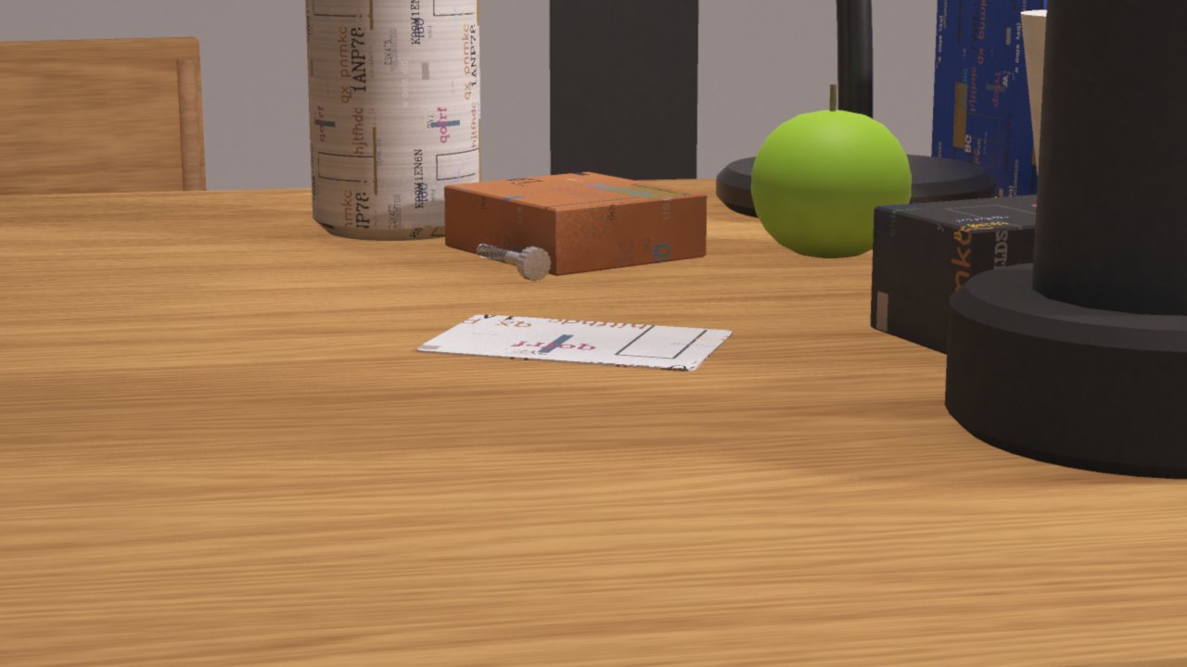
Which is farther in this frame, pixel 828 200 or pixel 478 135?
pixel 478 135

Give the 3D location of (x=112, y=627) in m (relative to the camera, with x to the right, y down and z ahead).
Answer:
(-0.087, 0.053, 0.335)

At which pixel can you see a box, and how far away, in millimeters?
(579,220), 671 millimeters

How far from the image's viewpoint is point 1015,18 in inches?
32.99

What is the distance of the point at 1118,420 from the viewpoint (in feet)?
1.380

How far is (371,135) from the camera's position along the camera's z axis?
0.732 meters

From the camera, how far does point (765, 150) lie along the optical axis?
694 mm

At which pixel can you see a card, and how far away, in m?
[580,342], 0.560 m

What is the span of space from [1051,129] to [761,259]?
0.261 meters

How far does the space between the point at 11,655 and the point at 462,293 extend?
0.331m

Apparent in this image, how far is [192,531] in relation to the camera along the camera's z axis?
388mm

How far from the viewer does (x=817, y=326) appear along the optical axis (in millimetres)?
586

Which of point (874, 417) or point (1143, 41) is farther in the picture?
point (874, 417)

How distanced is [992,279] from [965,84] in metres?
0.429

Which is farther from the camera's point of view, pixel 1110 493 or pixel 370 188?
pixel 370 188

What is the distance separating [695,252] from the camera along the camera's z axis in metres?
0.705

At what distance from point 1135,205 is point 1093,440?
0.184 ft

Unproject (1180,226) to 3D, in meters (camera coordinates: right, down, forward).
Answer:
(0.137, -0.025, 0.428)

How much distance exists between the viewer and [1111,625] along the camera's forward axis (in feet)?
1.099
